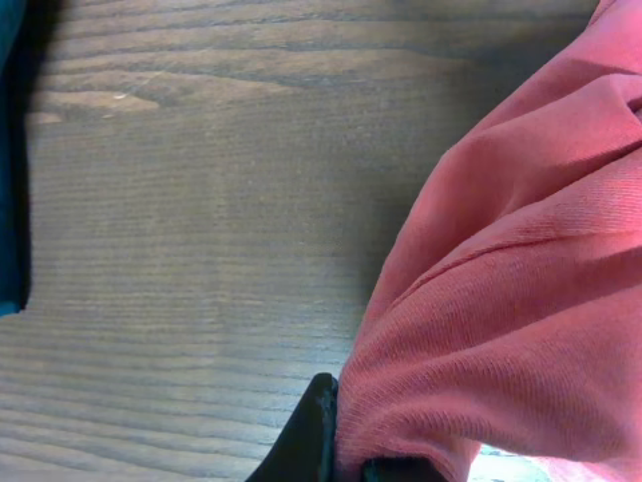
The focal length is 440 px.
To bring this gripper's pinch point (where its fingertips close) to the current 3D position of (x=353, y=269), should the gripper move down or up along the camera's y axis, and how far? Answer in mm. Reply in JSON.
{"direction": "up", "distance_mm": 21}

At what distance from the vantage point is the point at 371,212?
0.196 meters

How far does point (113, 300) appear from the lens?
223 millimetres

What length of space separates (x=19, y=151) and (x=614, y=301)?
290 mm

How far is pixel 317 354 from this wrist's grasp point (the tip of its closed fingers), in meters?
0.099

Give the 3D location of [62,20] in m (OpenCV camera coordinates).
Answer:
(-0.148, -0.126, 0.256)

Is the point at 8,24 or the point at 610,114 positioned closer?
the point at 610,114

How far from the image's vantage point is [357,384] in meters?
0.081

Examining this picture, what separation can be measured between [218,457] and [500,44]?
0.226 metres

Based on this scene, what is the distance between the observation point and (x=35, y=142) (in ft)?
0.815

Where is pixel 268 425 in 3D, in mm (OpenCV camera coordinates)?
(-23, 82, 194)

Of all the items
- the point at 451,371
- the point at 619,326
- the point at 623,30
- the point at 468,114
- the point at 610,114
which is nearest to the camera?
the point at 451,371

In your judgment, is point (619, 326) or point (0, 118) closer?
point (619, 326)

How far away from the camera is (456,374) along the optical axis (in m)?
0.080

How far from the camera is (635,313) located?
0.108 meters

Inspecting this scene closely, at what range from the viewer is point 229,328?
20.5cm

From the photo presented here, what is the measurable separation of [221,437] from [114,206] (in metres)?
0.127

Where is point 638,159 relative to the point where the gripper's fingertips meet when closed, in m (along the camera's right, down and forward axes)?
(0.086, -0.057, 0.022)

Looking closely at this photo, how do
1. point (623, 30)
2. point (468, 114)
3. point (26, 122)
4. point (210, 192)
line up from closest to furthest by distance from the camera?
point (623, 30)
point (468, 114)
point (210, 192)
point (26, 122)

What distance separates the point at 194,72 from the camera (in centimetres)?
22.9

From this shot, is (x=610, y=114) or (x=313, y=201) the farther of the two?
(x=313, y=201)

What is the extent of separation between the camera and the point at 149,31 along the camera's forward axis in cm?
24.0

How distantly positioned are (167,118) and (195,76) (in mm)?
26

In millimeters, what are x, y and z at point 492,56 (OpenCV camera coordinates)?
(78, -83, 192)

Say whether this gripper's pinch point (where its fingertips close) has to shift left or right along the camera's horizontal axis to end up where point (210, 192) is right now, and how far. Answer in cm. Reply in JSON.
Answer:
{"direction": "left", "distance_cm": 5.9}

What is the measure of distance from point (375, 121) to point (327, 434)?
0.161 m

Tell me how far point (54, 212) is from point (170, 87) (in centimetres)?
9.1
